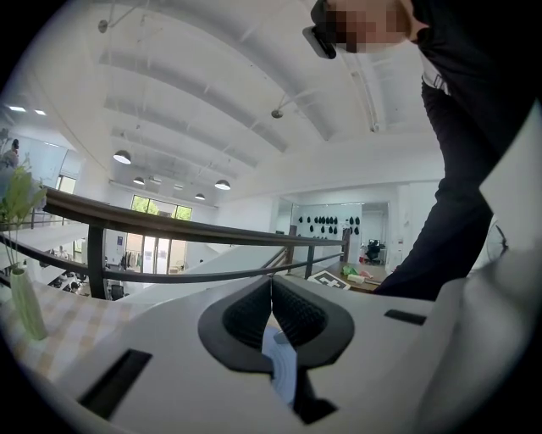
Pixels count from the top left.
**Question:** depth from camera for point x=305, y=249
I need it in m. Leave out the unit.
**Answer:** 4.82

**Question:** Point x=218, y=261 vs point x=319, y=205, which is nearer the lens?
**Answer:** point x=218, y=261

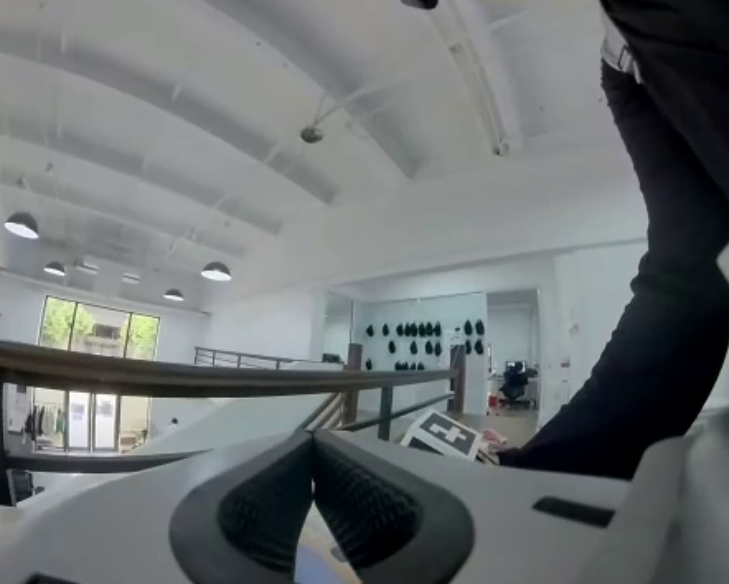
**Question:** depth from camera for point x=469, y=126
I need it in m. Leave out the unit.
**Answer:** 2.65

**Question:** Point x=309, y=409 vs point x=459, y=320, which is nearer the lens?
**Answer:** point x=309, y=409

